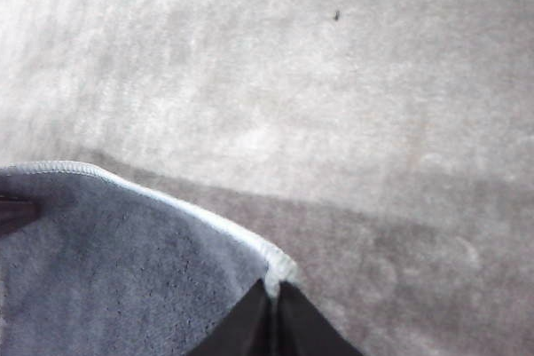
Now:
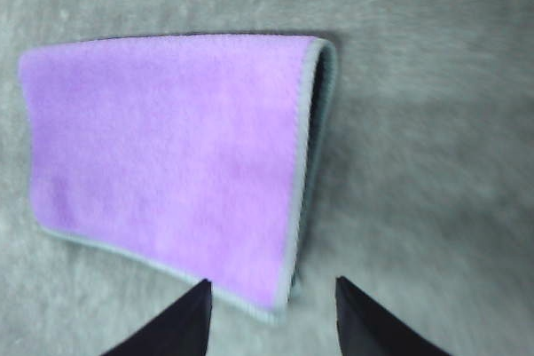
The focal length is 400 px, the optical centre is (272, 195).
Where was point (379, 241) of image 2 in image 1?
out of view
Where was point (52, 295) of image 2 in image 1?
out of view
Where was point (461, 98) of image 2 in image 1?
out of view
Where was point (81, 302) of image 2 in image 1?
out of view
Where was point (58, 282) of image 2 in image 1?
out of view
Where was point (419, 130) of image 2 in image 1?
out of view
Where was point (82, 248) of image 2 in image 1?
out of view
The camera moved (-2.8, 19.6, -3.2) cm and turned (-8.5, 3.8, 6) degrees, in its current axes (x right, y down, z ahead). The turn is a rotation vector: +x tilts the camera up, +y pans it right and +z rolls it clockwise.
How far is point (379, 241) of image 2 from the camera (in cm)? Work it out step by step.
Same point in image 1: out of view, so can't triangulate
Estimated depth ≈ 16.9 cm
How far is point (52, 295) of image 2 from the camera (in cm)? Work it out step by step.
Same point in image 1: out of view, so can't triangulate
Estimated depth ≈ 30.4 cm
